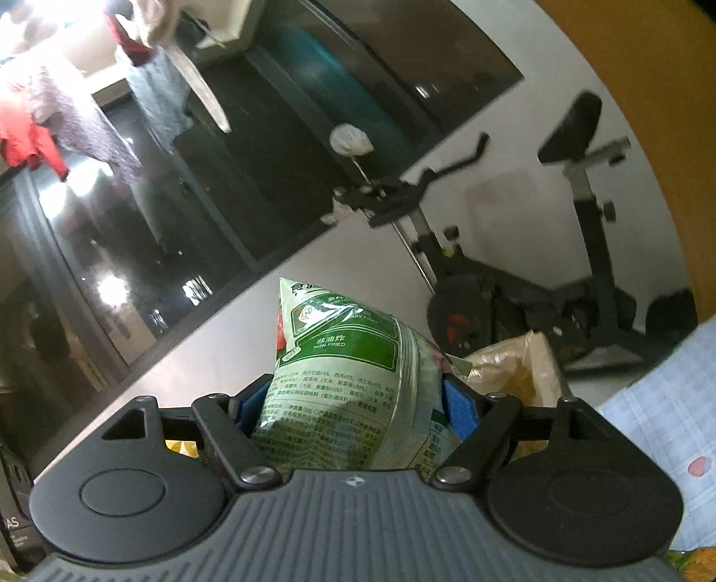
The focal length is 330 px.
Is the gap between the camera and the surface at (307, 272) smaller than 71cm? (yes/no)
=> no
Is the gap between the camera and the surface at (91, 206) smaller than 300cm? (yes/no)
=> yes
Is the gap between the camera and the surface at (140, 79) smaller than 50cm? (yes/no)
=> no
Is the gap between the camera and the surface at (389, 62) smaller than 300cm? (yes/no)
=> yes
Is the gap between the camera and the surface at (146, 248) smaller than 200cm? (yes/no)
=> yes
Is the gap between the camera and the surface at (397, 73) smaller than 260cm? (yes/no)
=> yes
